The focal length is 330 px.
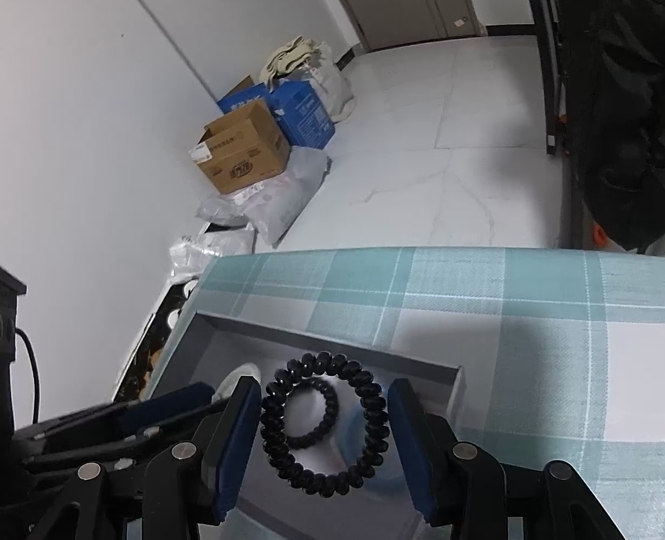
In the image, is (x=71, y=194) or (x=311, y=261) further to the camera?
(x=71, y=194)

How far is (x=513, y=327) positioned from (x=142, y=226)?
1059 mm

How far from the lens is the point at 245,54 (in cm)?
123.7

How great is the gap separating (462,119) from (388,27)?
1.355 m

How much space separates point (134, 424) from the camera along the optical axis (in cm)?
13.9

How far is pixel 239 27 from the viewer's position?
1.179 meters

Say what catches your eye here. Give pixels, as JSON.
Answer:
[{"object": "black spiral hair tie", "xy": [373, 401]}, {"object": "blue ring", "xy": [359, 425]}]

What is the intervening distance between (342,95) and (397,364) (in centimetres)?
152.5

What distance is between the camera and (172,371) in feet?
0.664

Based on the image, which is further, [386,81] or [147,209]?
[386,81]

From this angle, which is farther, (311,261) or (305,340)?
(311,261)

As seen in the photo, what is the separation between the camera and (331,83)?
4.303ft

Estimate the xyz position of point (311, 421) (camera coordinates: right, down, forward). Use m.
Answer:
(-0.013, 0.096, 0.198)

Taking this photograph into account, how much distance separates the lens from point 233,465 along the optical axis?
0.240ft

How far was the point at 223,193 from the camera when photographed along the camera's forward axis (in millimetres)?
1117

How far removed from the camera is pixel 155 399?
0.151m

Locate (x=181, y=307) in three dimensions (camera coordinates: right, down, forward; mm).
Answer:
(-477, 112, 975)

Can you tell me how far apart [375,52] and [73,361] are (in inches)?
96.18
